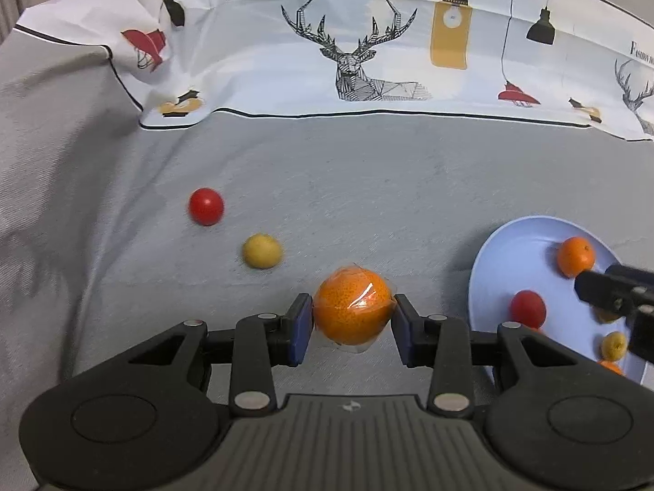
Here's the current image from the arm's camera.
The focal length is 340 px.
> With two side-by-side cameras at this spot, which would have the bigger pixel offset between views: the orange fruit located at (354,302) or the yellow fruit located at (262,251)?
the orange fruit
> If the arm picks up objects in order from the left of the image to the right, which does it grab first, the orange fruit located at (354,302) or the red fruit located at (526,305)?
the orange fruit
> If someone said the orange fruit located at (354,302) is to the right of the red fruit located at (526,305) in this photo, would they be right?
no
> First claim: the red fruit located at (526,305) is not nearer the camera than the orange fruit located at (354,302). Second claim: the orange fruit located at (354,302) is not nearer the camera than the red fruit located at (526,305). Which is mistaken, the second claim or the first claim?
the second claim
